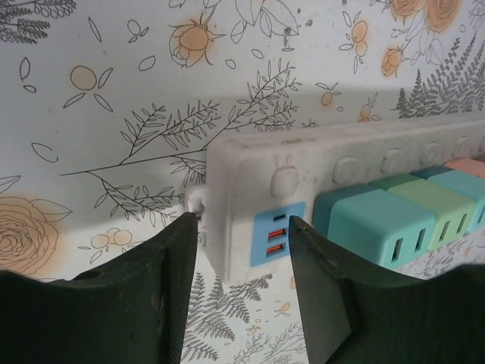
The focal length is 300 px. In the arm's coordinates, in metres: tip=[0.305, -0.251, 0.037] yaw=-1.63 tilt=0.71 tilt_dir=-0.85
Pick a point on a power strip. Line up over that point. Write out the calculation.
Power strip: pixel (267, 178)
Spot straight below the gripper: (242, 219)
Error right in the picture ≈ 0.010 m
Error up in the picture ≈ 0.023 m
Picture right, in the arm's axes = (cos(yaw), sin(yaw)) = (cos(-1.63), sin(-1.63)) = (-0.059, -0.998)
Picture up, in the arm's axes = (-sin(yaw), cos(yaw)) = (0.998, -0.059)
Move = error right × picture right + error up × picture up = 0.010 × (-0.059, -0.998) + 0.023 × (0.998, -0.059) = (0.022, -0.011) m
New position = tip + move = (0.305, -0.251) + (0.022, -0.011) = (0.327, -0.262) m
Length of the move = √(0.022² + (-0.011)²) = 0.025 m
Lined up before the move (within 0.02 m)? 0.025 ≥ 0.02, so no
